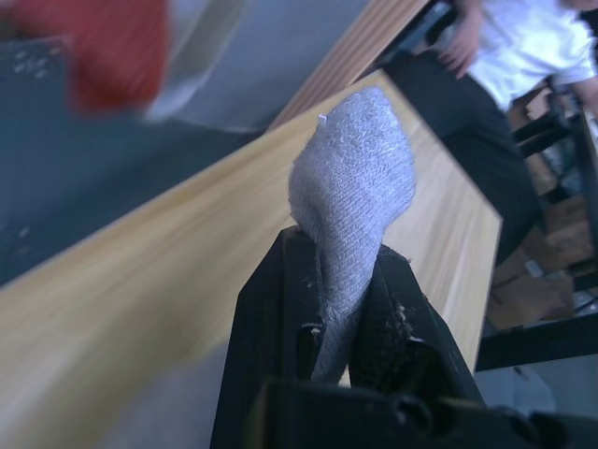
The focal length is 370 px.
distance from camera to the surface at (249, 339)? [inches] Answer: 2.4 in
What's the depth of the surface at (411, 307) in this frame? [inches] Answer: 2.6 in
How far is the surface at (289, 293) from where the picture was taken? [inches] Answer: 2.5 in
